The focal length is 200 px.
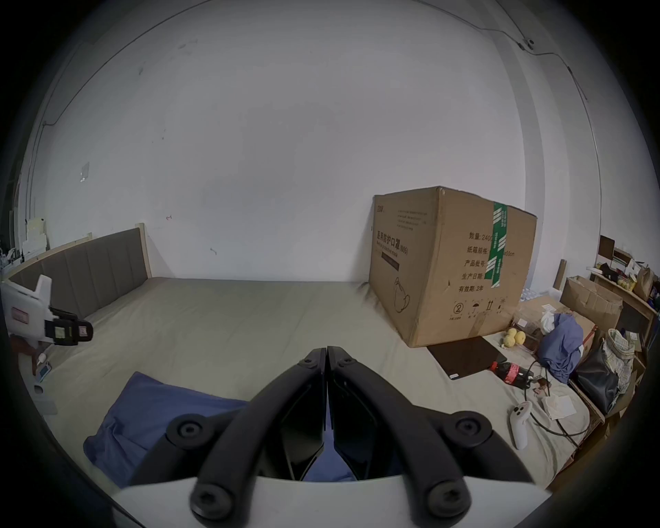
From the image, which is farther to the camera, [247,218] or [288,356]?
[247,218]

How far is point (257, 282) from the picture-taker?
3.439 feet

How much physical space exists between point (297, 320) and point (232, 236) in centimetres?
65.0

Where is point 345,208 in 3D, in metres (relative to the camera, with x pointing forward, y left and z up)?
(1.030, -0.082, 0.306)

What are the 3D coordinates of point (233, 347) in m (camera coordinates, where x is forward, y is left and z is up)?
(0.527, 0.300, -0.259)

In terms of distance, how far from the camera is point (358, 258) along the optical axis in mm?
1116

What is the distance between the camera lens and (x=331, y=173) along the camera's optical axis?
970 millimetres

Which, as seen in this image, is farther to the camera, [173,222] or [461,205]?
[173,222]

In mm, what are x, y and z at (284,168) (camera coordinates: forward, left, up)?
(945, 246, 509)

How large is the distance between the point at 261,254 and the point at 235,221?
0.239 metres

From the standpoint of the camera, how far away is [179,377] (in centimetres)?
36.2

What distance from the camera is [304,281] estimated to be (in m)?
1.101

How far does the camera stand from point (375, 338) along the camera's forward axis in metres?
0.623

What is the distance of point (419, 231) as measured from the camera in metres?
0.555

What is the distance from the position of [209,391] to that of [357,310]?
623 millimetres

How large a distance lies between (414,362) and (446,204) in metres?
0.459

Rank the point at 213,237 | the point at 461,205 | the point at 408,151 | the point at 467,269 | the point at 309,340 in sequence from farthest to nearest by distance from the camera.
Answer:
the point at 213,237 → the point at 408,151 → the point at 309,340 → the point at 467,269 → the point at 461,205

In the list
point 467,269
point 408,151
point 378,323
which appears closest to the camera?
point 467,269

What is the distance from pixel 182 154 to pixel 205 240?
573 millimetres

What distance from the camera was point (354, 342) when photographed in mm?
603

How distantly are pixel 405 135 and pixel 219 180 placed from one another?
3.581 feet

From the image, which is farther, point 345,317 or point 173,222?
point 173,222

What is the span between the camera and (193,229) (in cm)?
99.0
